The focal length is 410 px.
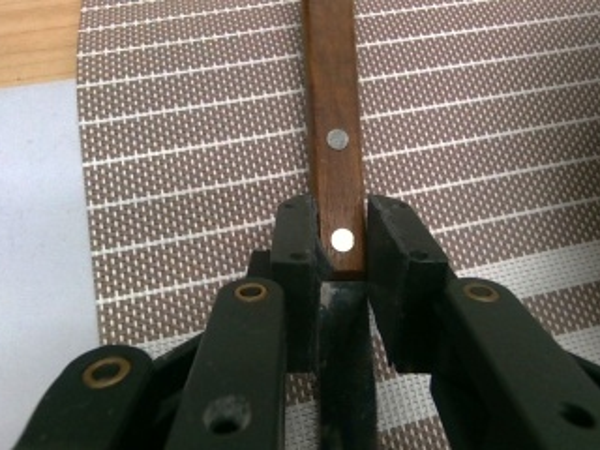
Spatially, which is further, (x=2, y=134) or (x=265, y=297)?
(x=2, y=134)

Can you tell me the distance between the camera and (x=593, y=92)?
0.442 feet

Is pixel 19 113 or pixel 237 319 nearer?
pixel 237 319

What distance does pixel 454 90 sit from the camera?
13.2 cm

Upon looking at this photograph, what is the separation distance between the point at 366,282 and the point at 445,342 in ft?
0.09

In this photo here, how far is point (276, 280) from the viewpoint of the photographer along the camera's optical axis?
0.07 meters

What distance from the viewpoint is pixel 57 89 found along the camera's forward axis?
4.78 inches

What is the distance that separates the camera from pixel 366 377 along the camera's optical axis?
0.09 metres

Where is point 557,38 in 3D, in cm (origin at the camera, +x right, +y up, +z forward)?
(9.0, 6.5, 14.2)

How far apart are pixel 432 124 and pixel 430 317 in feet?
0.24

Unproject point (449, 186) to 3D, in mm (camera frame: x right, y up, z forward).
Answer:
(45, 11, 122)

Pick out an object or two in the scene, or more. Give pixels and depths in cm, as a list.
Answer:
- striped placemat (480, 141): 12.7 cm
- brown wooden handle (332, 92): 10.5 cm

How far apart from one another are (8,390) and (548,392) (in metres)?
0.11

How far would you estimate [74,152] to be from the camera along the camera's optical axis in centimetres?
11.6

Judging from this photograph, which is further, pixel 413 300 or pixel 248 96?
pixel 248 96

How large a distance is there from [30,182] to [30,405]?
0.06 m

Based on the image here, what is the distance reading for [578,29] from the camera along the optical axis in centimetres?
14.3

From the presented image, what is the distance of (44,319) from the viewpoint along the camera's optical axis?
0.10 metres
